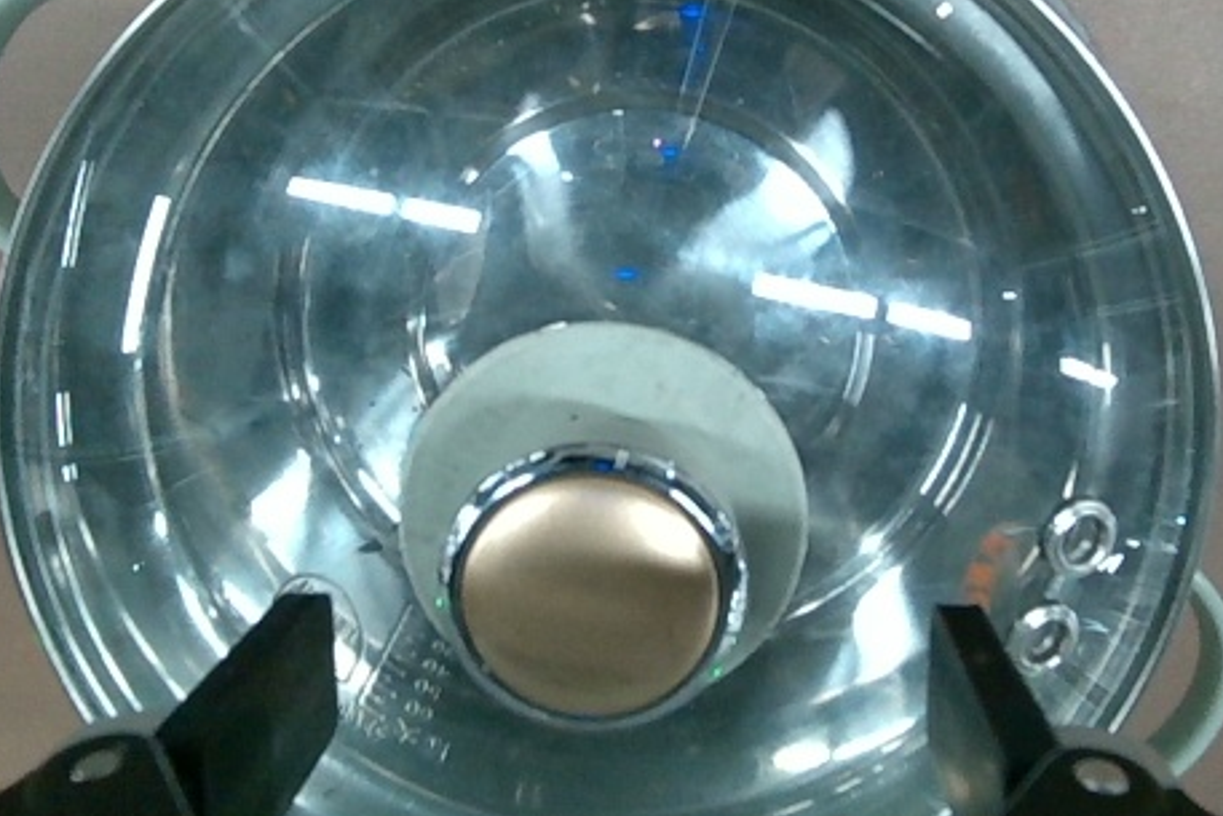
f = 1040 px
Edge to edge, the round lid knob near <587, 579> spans 3.8 centimeters.
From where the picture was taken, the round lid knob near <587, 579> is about 14.4 centimeters away.
